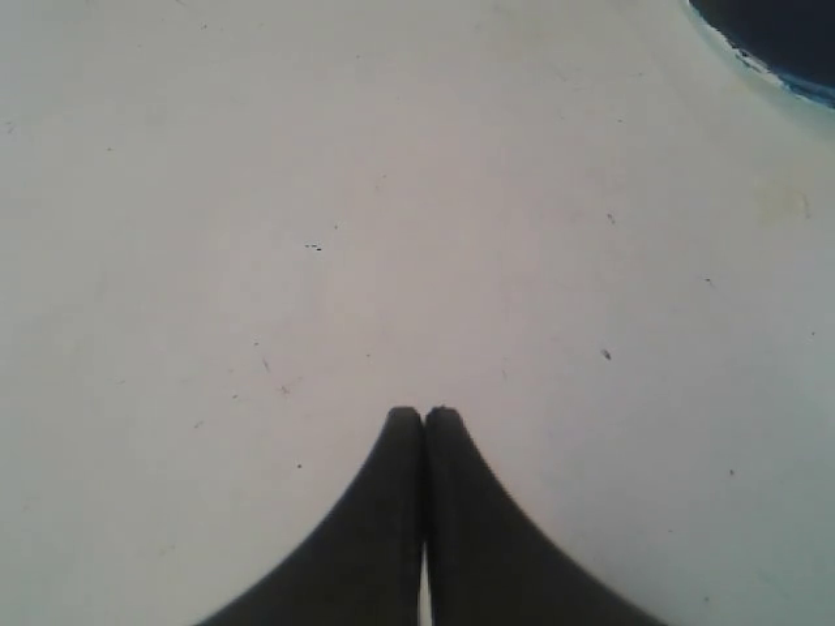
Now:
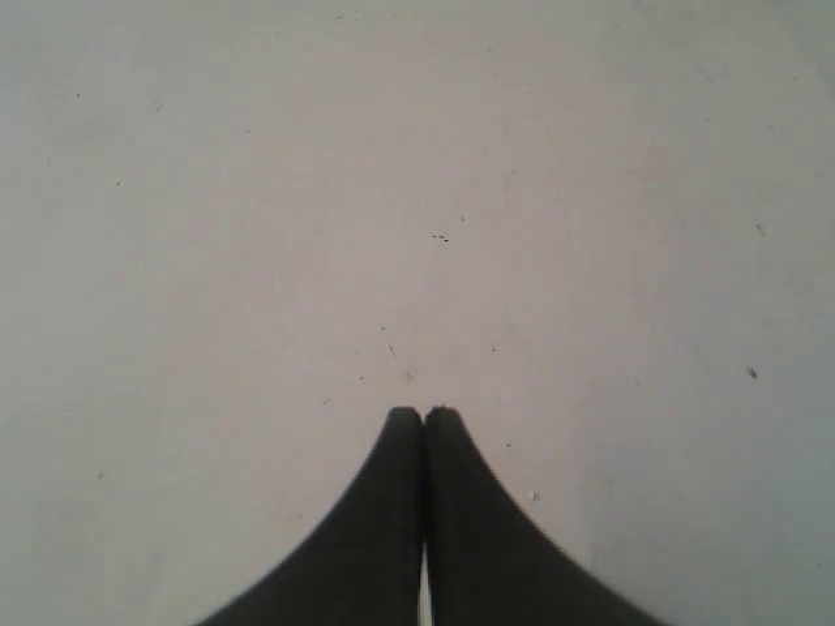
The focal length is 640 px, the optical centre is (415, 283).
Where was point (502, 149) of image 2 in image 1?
[373, 154]
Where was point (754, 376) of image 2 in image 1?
[609, 358]
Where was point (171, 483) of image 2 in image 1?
[32, 529]
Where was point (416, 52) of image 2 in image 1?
[285, 60]
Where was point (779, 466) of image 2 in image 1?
[633, 441]
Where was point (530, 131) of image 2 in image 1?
[399, 135]
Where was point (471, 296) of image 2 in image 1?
[346, 304]
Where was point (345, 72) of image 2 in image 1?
[212, 82]
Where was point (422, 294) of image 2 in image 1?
[296, 305]
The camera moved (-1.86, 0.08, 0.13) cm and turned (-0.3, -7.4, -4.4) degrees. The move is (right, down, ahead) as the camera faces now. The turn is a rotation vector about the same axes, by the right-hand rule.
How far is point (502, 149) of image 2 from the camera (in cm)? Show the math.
In image 1: (373, 154)
Lens distortion: small
Without the rotation = (373, 154) rotated by (0.3, 7.4, 4.4) degrees = (466, 151)
Shift in x = 466 − 502 = -36 px
Pixels from centre = 466 − 415 = 51 px
Depth = (focal length × move right − pixels from centre × move ahead) ÷ shift = (640 × (-1.86) − 51 × 0.13) ÷ (-36) = (-1190.4 − 6.63) ÷ (-36) = -1197.03 ÷ (-36) = 33.3 cm
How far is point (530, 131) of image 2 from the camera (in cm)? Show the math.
In image 1: (399, 135)
Lens distortion: small
Without the rotation = (399, 135) rotated by (0.3, 7.4, 4.4) degrees = (494, 133)
Shift in x = 494 − 530 = -36 px
Pixels from centre = 494 − 415 = 79 px
Depth = (focal length × move right − pixels from centre × move ahead) ÷ shift = (640 × (-1.86) − 79 × 0.13) ÷ (-36) = (-1190.4 − 10.27) ÷ (-36) = -1200.67 ÷ (-36) = 33.4 cm
